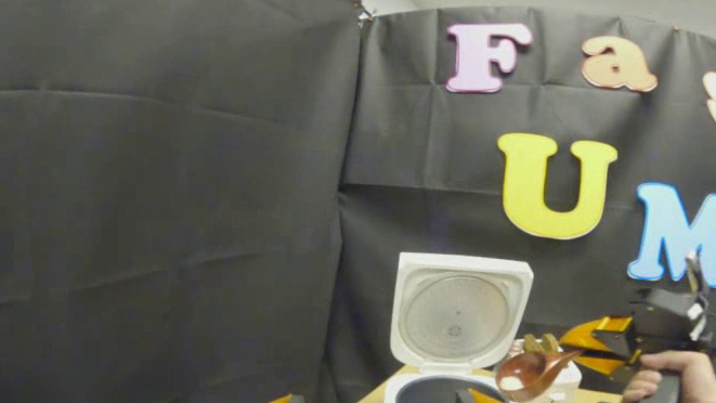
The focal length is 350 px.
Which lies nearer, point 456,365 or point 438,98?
point 456,365

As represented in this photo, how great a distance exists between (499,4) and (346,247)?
1188mm

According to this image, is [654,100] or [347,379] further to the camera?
[347,379]

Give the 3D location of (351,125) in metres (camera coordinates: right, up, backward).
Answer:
(-0.026, 0.320, -1.242)

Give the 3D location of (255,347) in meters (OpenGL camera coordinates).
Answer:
(-0.309, -0.469, -0.889)

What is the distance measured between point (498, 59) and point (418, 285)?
91.1 centimetres

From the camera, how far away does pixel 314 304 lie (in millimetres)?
1088

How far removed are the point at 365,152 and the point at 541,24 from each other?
83.5cm

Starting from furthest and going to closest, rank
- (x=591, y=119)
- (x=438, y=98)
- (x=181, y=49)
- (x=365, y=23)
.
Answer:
(x=365, y=23), (x=438, y=98), (x=591, y=119), (x=181, y=49)

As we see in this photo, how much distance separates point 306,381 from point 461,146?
1.026 m

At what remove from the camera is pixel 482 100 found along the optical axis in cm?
101.7

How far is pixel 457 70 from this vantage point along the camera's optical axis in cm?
107.2

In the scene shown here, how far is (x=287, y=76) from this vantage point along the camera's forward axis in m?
0.998

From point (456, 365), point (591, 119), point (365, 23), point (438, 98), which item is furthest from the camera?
point (365, 23)

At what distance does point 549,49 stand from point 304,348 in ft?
4.589

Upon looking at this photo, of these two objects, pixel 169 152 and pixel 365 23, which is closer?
pixel 169 152

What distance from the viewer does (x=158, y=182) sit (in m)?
0.693

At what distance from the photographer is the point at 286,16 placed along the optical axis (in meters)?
0.970

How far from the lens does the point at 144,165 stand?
66.2cm

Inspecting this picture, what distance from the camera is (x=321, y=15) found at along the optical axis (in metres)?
1.094

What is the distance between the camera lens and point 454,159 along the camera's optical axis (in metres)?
1.042

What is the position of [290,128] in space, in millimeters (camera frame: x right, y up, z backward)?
(-204, 256, -1019)

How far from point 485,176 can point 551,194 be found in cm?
20.9
